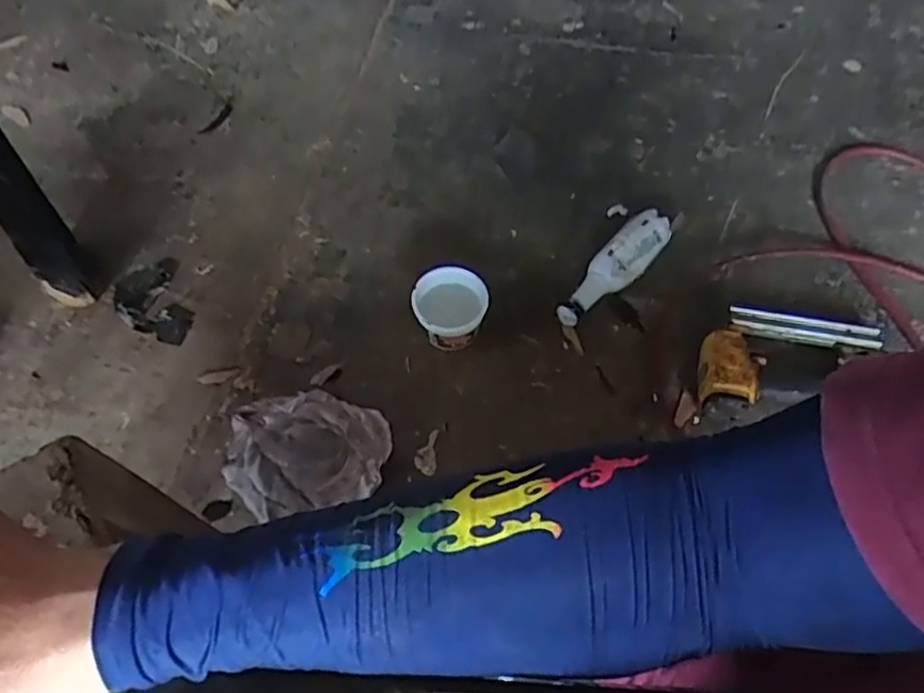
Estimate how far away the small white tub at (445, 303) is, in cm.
88.4
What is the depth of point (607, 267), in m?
0.911
